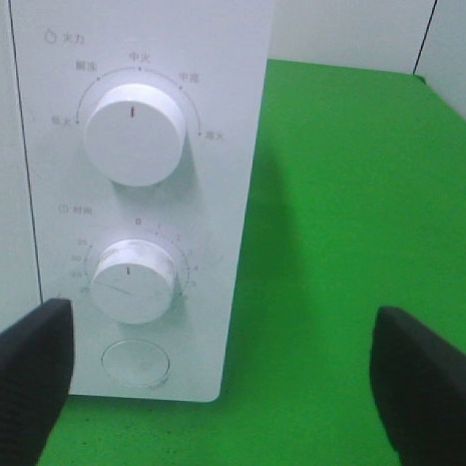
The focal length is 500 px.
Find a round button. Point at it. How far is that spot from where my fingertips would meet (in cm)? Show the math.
Where the fingertips would meet: pixel (230, 337), depth ≈ 12.0 cm
Round button: pixel (135, 364), depth ≈ 26.9 cm
Ahead = object depth - fingertip depth = 26.9 - 12.0 = 14.9 cm
Right of the fingertips ≈ -5.0 cm
Down from the fingertips ≈ 5.3 cm
Distance = sqrt(ahead^2 + right^2 + down^2) = sqrt(14.9^2 + (-5.0)^2 + 5.3^2) = 16.6 cm
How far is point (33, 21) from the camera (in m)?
0.180
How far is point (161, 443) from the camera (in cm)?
27.9
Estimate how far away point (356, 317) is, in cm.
38.3
